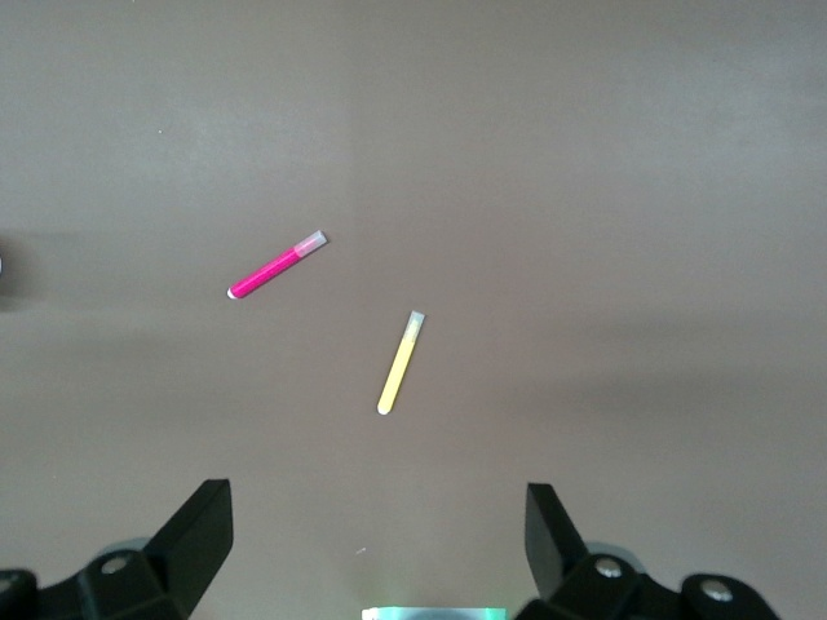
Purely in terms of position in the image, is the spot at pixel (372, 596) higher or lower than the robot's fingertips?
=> lower
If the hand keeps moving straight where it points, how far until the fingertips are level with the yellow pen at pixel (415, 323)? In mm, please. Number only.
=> 428
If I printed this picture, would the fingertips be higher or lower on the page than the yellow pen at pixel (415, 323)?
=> lower
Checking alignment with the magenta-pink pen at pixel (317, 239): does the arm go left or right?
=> left
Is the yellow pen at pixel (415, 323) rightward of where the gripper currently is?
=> yes
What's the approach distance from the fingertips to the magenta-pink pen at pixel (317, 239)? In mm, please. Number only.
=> 423
